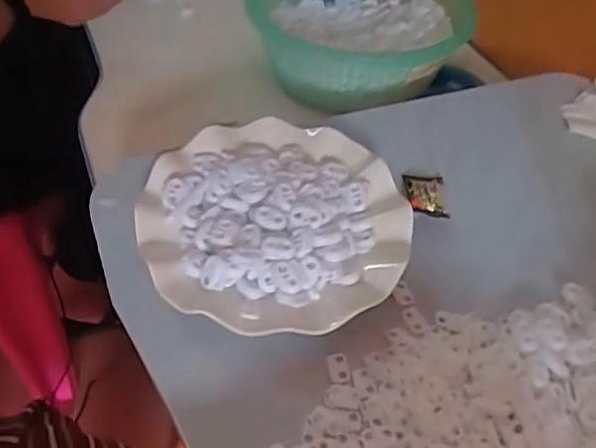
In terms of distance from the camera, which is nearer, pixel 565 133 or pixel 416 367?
pixel 416 367

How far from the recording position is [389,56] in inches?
21.55

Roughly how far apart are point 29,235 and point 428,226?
0.779 meters

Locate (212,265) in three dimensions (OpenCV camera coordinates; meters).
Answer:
(-0.054, 0.026, 0.368)

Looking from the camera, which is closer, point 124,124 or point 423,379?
point 423,379

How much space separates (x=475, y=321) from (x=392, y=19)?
0.392 m

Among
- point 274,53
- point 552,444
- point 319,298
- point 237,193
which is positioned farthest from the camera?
point 274,53

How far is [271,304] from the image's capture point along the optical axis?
36.3 cm

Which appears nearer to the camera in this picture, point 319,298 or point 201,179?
point 319,298

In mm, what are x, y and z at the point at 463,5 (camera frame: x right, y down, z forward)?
(173, -229, 623)

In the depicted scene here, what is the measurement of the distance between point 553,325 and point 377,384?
116 mm

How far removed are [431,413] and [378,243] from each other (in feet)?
0.376

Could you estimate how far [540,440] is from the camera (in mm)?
325

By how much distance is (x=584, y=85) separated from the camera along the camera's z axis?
549mm

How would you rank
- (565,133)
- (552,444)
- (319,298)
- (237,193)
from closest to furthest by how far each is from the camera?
(552,444), (319,298), (237,193), (565,133)

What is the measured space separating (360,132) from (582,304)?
0.727 feet

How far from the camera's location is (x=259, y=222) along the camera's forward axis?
38.9 cm

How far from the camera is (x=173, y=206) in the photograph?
39.7 cm

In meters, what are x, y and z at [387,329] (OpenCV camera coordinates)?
(0.057, 0.067, 0.374)

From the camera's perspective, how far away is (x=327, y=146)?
0.447 m

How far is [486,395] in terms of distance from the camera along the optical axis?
340mm

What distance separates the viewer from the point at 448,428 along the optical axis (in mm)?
329

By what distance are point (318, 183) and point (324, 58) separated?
203mm
